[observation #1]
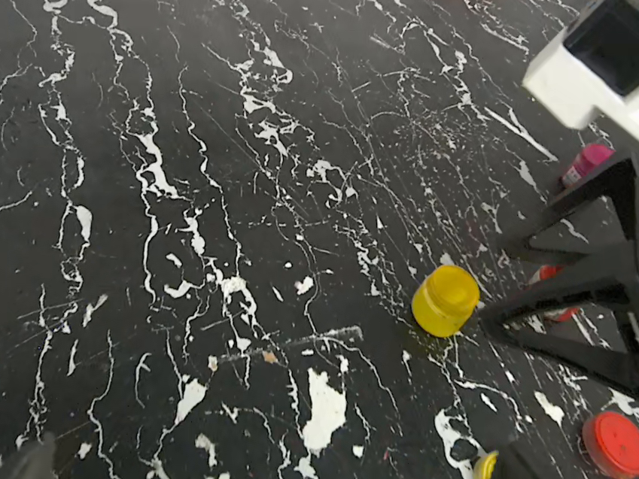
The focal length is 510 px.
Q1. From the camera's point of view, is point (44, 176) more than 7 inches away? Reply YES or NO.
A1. YES.

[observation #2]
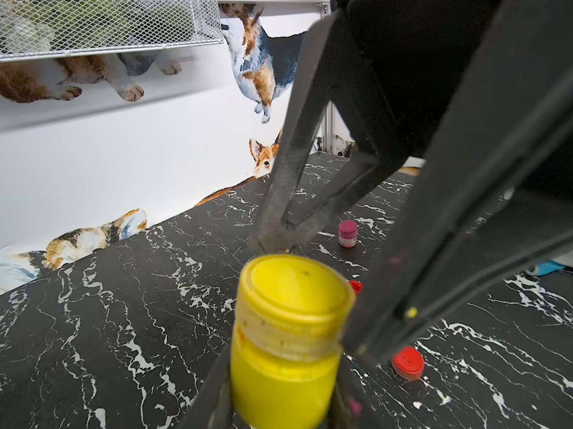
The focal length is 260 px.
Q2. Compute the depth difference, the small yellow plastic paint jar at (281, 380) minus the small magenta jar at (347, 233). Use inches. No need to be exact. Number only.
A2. -16

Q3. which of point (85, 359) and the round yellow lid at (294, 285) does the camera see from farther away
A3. point (85, 359)

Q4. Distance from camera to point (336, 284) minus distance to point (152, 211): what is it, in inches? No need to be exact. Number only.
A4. -21

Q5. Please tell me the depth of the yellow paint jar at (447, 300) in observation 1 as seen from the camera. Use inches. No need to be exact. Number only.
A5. 12

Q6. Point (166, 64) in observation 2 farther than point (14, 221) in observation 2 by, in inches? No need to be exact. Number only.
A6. 4

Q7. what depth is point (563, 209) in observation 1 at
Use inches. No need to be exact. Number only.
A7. 11

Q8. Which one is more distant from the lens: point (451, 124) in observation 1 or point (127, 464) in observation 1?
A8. point (451, 124) in observation 1

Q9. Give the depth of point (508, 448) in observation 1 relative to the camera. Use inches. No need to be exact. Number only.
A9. 4

